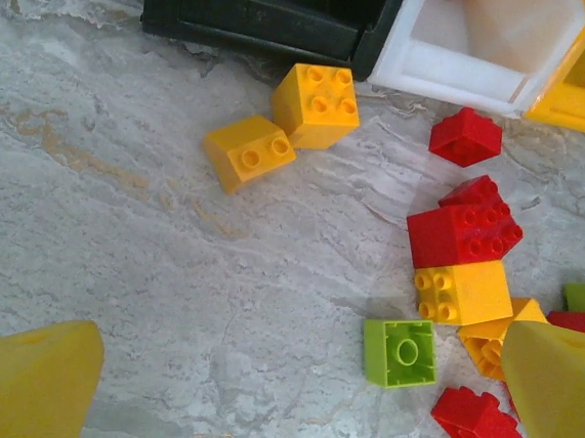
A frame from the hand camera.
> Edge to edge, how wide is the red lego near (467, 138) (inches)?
1.6 in.
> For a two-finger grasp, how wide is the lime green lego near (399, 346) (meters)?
0.036 m.
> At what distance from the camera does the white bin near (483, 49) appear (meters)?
0.295 m.
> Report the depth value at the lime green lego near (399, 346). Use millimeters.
203 mm.
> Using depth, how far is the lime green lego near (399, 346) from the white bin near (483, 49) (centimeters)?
22.3 cm.
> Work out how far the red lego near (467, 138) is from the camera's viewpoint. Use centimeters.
24.5 cm.
